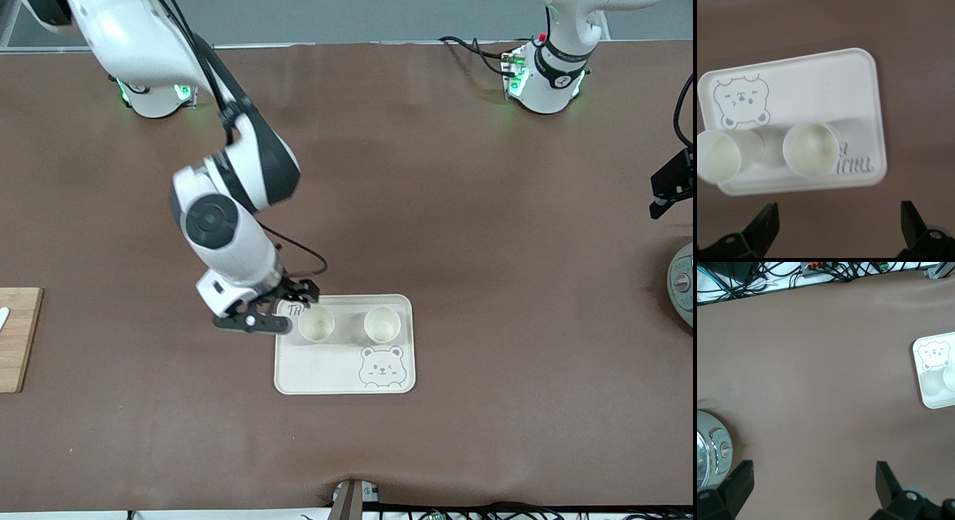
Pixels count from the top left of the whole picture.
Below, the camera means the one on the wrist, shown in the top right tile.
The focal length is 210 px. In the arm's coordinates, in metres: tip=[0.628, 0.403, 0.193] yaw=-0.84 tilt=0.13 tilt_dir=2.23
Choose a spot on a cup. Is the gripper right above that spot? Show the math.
Cup: at (810, 149)
Going straight down, the gripper lands at: (860, 153)
Gap right in the image ≈ -0.086 m
Gap up in the image ≈ 0.007 m
Image right, in the arm's axes = (cos(yaw), sin(yaw)) = (cos(-0.84), sin(-0.84)) = (0.667, -0.745)
Image up, in the arm's axes = (-sin(yaw), cos(yaw)) = (0.745, 0.667)
Move = gap right × image right + gap up × image up = -0.086 × (0.667, -0.745) + 0.007 × (0.745, 0.667) = (-0.052, 0.069) m
New position = tip + move = (0.628, 0.403) + (-0.052, 0.069) = (0.576, 0.472) m
Length of the move = √((-0.052)² + 0.069²) = 0.086 m
Lined up (within 0.02 m)? 0.086 ≥ 0.02, so no
